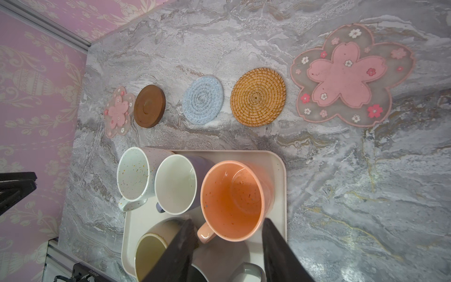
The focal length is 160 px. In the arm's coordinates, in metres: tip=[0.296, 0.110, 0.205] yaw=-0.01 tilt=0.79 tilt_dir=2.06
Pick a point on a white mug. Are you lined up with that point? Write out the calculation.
White mug: at (140, 162)
Going straight down, the gripper lands at: (262, 200)
Offset right in the picture ≈ -0.258 m
Offset up in the picture ≈ 0.051 m
Picture right, in the arm's axes = (cos(yaw), sin(yaw)) = (cos(-0.01), sin(-0.01)) = (1.000, -0.010)
Picture up, in the arm's axes = (-sin(yaw), cos(yaw)) = (0.010, 1.000)
Move = offset right * picture right + offset up * picture up = -0.258 * (1.000, -0.010) + 0.051 * (0.010, 1.000) = (-0.257, 0.054) m
New position = tip + move = (0.296, 0.110) + (-0.257, 0.054) = (0.039, 0.164) m
Distance to move = sqrt((-0.257)^2 + 0.054^2) = 0.263 m
Lined up (within 0.02 m)? 0.263 >= 0.02, so no
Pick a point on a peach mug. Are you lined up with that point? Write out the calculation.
Peach mug: at (237, 190)
Going straight down, the gripper lands at: (262, 200)
Offset right in the picture ≈ -0.064 m
Offset up in the picture ≈ 0.001 m
Picture right, in the arm's axes = (cos(yaw), sin(yaw)) = (cos(-0.01), sin(-0.01)) = (1.000, -0.010)
Picture up, in the arm's axes = (-sin(yaw), cos(yaw)) = (0.010, 1.000)
Move = offset right * picture right + offset up * picture up = -0.064 * (1.000, -0.010) + 0.001 * (0.010, 1.000) = (-0.064, 0.002) m
New position = tip + move = (0.296, 0.110) + (-0.064, 0.002) = (0.232, 0.112) m
Distance to move = sqrt((-0.064)^2 + 0.002^2) = 0.064 m
Lined up (within 0.02 m)? 0.064 >= 0.02, so no
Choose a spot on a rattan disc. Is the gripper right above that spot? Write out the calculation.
Rattan disc: at (259, 92)
Going straight down, the gripper lands at: (262, 200)
Offset right in the picture ≈ -0.017 m
Offset up in the picture ≈ 0.168 m
Picture right, in the arm's axes = (cos(yaw), sin(yaw)) = (cos(-0.01), sin(-0.01)) = (1.000, -0.010)
Picture up, in the arm's axes = (-sin(yaw), cos(yaw)) = (0.010, 1.000)
Move = offset right * picture right + offset up * picture up = -0.017 * (1.000, -0.010) + 0.168 * (0.010, 1.000) = (-0.015, 0.168) m
New position = tip + move = (0.296, 0.110) + (-0.015, 0.168) = (0.281, 0.278) m
Distance to move = sqrt((-0.015)^2 + 0.168^2) = 0.169 m
Lined up (within 0.02 m)? 0.169 >= 0.02, so no
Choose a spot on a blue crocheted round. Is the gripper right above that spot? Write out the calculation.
Blue crocheted round: at (202, 101)
Going straight down, the gripper lands at: (262, 200)
Offset right in the picture ≈ -0.143 m
Offset up in the picture ≈ 0.176 m
Picture right, in the arm's axes = (cos(yaw), sin(yaw)) = (cos(-0.01), sin(-0.01)) = (1.000, -0.010)
Picture up, in the arm's axes = (-sin(yaw), cos(yaw)) = (0.010, 1.000)
Move = offset right * picture right + offset up * picture up = -0.143 * (1.000, -0.010) + 0.176 * (0.010, 1.000) = (-0.141, 0.177) m
New position = tip + move = (0.296, 0.110) + (-0.141, 0.177) = (0.155, 0.287) m
Distance to move = sqrt((-0.141)^2 + 0.177^2) = 0.226 m
Lined up (within 0.02 m)? 0.226 >= 0.02, so no
